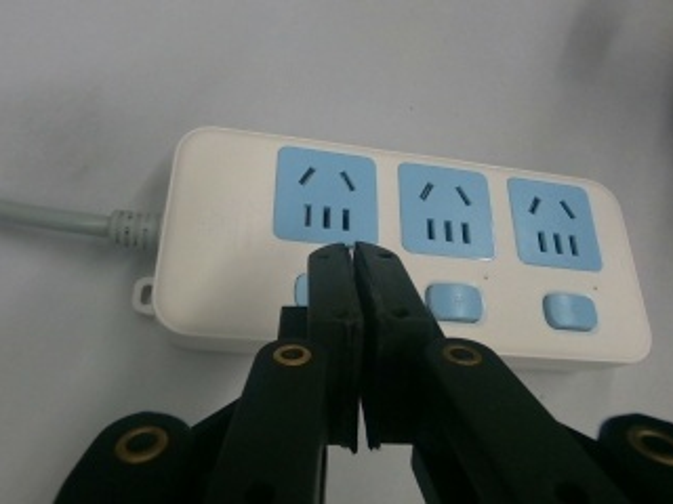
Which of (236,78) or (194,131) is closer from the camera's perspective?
(194,131)

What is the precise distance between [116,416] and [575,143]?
0.230 meters

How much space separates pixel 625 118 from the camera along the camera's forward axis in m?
0.242

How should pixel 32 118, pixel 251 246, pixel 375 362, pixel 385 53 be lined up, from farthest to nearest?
1. pixel 385 53
2. pixel 32 118
3. pixel 251 246
4. pixel 375 362

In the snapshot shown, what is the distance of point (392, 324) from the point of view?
0.076 m

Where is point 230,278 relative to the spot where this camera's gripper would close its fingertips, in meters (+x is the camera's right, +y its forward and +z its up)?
(-0.034, 0.021, 0.000)

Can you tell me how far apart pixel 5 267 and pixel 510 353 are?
0.169 m

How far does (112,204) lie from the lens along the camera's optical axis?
0.540ft

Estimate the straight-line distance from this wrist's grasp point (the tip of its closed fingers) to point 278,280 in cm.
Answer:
3.2

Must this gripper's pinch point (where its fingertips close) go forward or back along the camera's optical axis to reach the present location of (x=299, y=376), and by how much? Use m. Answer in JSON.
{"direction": "back", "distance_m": 0.048}

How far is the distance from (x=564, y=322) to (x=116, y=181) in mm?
166

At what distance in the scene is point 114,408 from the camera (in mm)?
140

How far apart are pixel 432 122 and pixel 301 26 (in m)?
0.077

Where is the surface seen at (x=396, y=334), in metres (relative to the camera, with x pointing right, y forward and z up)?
(0.010, 0.076, -0.014)

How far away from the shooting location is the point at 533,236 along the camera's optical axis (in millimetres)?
165

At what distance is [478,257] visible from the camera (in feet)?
0.514

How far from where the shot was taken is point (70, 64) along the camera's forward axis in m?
0.179

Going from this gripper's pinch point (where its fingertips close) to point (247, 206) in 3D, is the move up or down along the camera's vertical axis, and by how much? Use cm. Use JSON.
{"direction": "up", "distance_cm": 2.2}

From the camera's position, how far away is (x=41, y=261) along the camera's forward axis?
15.0cm

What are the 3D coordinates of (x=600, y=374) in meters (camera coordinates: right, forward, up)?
(0.104, 0.187, -0.049)

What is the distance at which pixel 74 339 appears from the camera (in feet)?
0.474

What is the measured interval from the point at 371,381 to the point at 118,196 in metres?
0.131

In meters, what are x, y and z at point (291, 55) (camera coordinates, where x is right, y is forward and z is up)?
(-0.021, 0.207, 0.090)

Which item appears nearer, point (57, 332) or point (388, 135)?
point (57, 332)

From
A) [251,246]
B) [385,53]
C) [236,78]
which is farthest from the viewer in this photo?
[385,53]

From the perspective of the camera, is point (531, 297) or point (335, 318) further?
point (531, 297)
